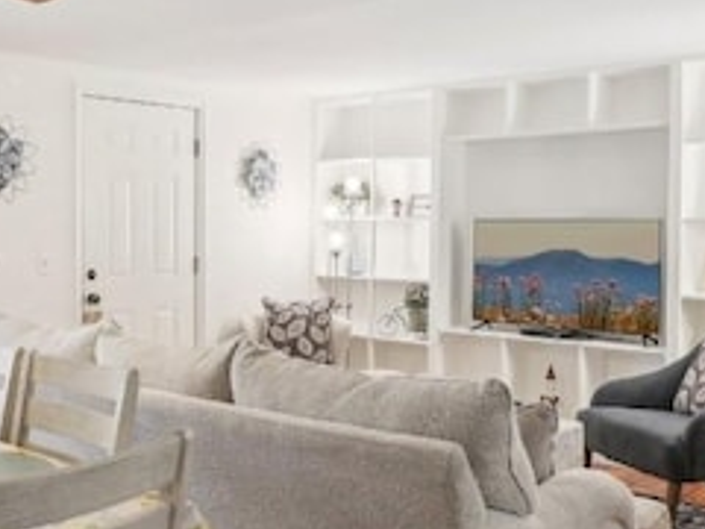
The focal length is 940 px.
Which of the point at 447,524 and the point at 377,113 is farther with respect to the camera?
the point at 377,113

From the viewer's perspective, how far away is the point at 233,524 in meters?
2.63

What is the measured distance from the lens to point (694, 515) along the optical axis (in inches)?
180

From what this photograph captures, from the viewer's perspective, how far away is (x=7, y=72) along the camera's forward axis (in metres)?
4.83

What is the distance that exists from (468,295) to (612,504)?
3.76 m

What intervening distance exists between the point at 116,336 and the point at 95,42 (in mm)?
2101

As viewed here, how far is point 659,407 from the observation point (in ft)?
16.3

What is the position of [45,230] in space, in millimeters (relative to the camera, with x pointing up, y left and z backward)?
(189, 1721, -5029)

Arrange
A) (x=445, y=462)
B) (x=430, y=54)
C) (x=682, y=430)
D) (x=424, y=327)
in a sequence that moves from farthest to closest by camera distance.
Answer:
(x=424, y=327)
(x=430, y=54)
(x=682, y=430)
(x=445, y=462)

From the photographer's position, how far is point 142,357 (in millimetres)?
2957

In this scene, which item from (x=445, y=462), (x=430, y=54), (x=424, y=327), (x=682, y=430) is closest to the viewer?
(x=445, y=462)

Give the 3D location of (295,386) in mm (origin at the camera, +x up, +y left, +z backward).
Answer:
(-332, 166, -2559)

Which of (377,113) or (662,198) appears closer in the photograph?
(662,198)

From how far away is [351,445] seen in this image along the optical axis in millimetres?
2305

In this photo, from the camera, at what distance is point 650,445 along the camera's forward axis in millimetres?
4359

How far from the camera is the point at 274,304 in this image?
6.22m

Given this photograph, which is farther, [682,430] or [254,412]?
[682,430]

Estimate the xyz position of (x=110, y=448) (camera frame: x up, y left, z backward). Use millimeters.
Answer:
(-444, 587, -2192)

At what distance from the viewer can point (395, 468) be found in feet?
7.32

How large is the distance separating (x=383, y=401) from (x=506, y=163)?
4.19m

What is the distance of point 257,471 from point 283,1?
221cm

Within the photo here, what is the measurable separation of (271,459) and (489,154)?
168 inches

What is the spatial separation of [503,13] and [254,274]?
9.22ft
